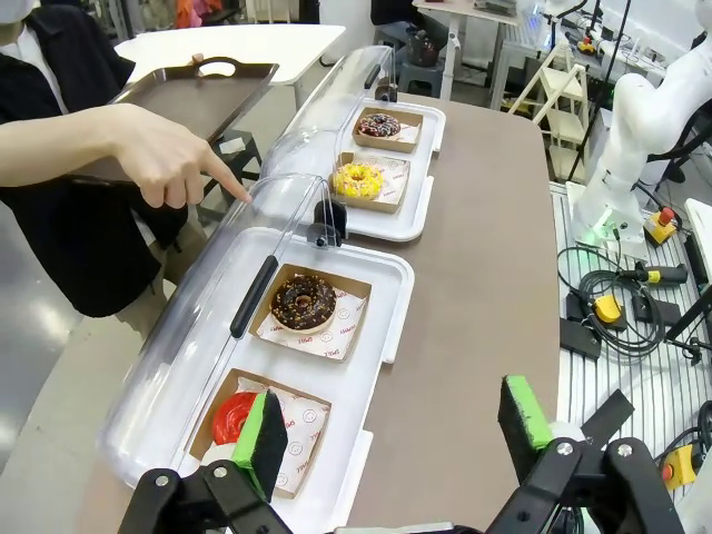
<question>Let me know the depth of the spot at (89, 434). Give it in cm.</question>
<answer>125</answer>
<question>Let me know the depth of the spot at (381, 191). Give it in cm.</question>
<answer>74</answer>
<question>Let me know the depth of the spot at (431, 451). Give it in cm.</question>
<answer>47</answer>
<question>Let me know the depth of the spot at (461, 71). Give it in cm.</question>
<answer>285</answer>
